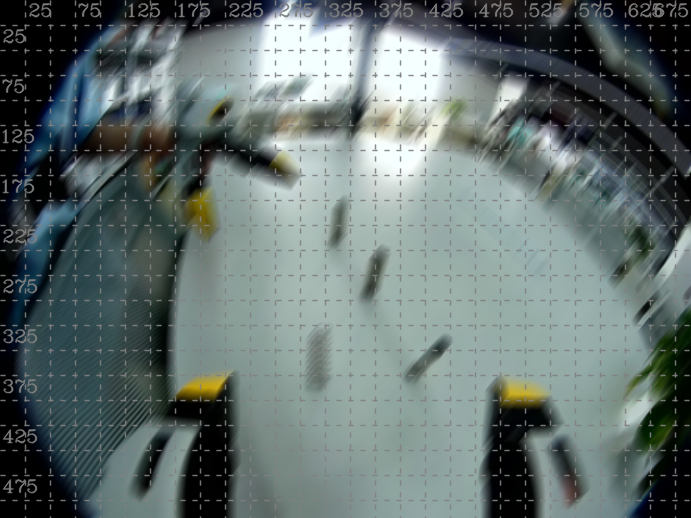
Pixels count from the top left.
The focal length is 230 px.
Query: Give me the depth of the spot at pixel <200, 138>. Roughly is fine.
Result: In camera coordinates, the spot at pixel <200, 138> has a depth of 7 in.
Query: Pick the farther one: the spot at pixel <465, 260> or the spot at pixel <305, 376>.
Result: Comparing the spot at pixel <465, 260> with the spot at pixel <305, 376>, the object at greater depth is the spot at pixel <465, 260>.
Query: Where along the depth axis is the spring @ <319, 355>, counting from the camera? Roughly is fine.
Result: Relative to the camera, the spring @ <319, 355> sits at a depth of 8 in.
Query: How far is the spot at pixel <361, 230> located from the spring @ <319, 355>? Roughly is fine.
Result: distance from the spot at pixel <361, 230> to the spring @ <319, 355> is roughly 8 in
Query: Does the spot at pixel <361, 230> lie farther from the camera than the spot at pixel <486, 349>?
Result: Yep
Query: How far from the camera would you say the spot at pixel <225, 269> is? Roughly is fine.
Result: The camera is separated from the spot at pixel <225, 269> by 10 in.
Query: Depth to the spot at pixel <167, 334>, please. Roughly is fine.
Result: The estimated depth of the spot at pixel <167, 334> from the camera is 8 in.
